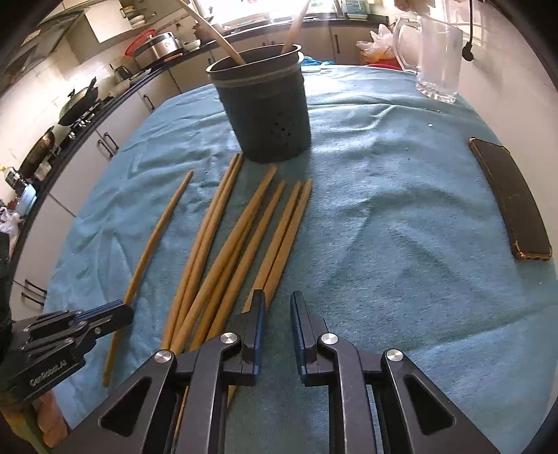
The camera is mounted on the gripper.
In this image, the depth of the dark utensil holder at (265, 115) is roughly 15.3 centimeters.
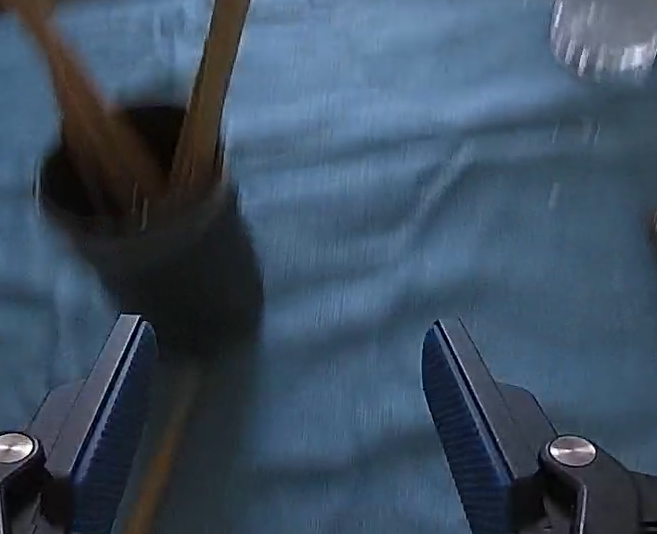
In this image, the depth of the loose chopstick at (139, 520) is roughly 24.5 centimeters.
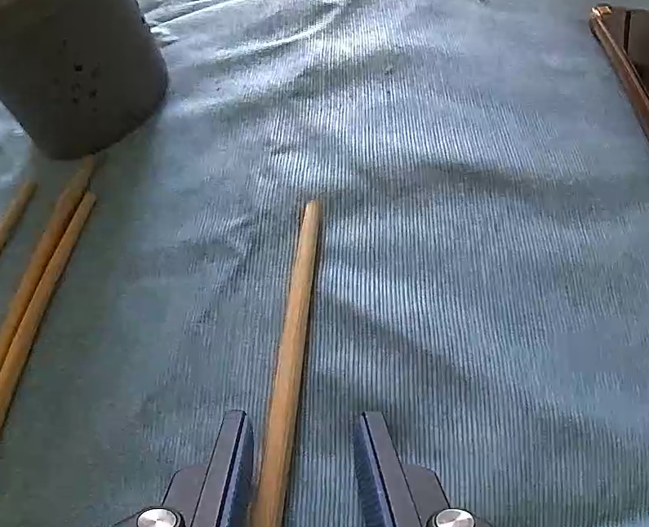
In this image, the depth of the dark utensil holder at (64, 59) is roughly 16.5 centimeters.
